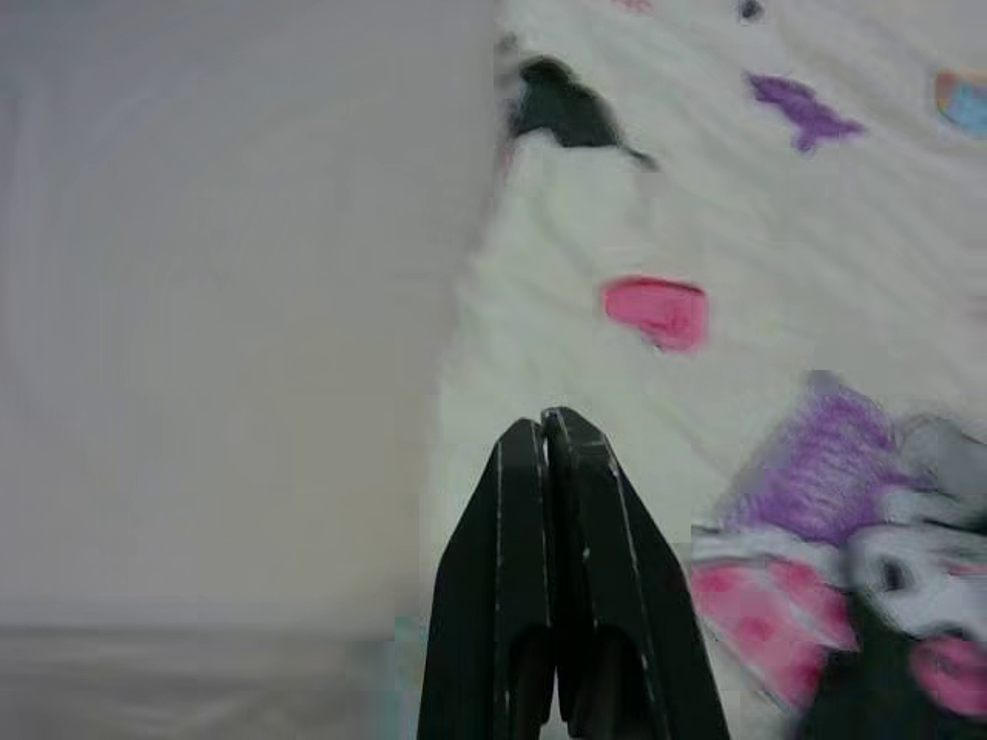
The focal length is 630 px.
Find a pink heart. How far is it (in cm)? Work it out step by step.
Location: (656, 307)
Opposite edges: (601, 301), (707, 324)
Span in the image = sqrt((707 - 601)^2 + (324 - 301)^2) = 108 px
Physical span: about 6.7 cm
Depth = focal length * physical span / span in the image = 630 * 6.7 / 108 = 39.1 cm
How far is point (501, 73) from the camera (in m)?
0.567
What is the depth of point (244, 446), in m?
0.398
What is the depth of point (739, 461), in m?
0.343
